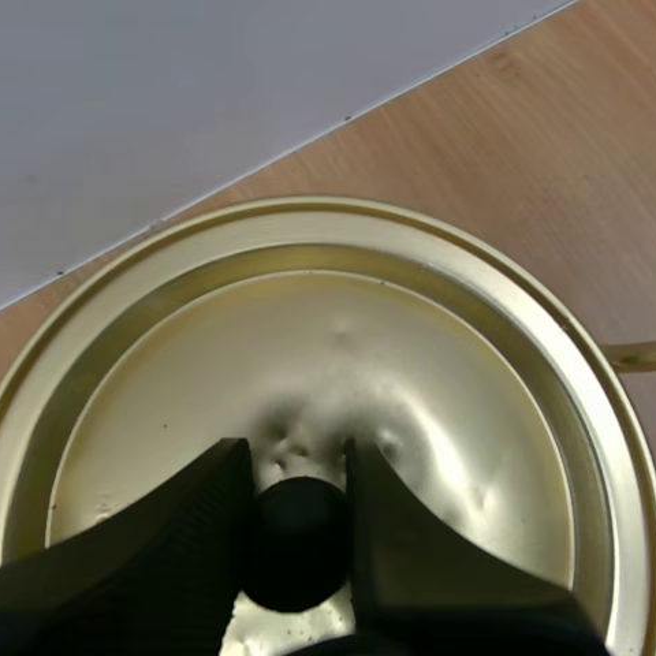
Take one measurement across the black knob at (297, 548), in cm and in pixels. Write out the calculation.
Real span ≈ 2.8 cm
Endpoints: (292, 612), (304, 476)
Span in pixels = sqrt((304 - 292)^2 + (612 - 476)^2) = 137 px
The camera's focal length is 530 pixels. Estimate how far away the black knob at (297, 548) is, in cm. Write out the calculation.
Distance from the camera = focal length * real span / span in pixels = 530 * 2.8 / 137 = 10.8 cm
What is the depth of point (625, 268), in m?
0.212
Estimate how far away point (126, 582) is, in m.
0.064
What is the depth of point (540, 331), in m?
0.132
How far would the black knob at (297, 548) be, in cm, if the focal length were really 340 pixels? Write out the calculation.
Distance from the camera = focal length * real span / span in pixels = 340 * 2.8 / 137 = 6.9 cm
